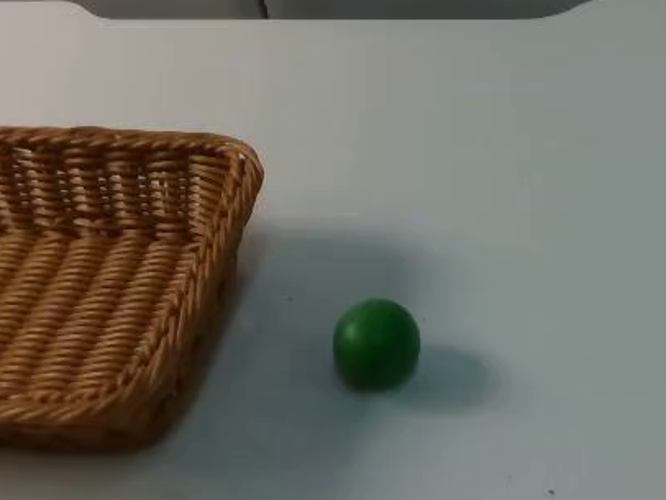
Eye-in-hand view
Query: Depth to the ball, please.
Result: Somewhere near 19.2 inches.
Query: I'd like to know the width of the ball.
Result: Around 1.7 inches across.
